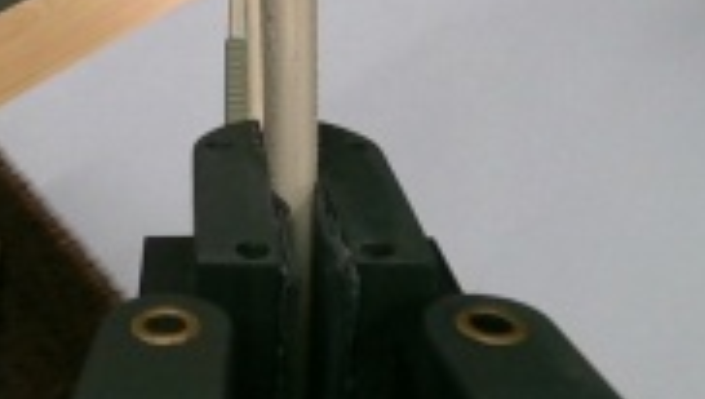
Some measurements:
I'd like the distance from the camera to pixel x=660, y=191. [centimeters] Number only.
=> 43.6
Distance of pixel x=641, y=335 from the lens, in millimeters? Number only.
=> 387
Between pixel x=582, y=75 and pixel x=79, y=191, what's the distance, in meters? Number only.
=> 0.278
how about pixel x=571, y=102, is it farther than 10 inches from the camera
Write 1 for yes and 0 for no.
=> 1
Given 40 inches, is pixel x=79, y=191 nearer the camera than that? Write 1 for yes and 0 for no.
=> 1
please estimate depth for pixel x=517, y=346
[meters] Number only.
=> 0.074
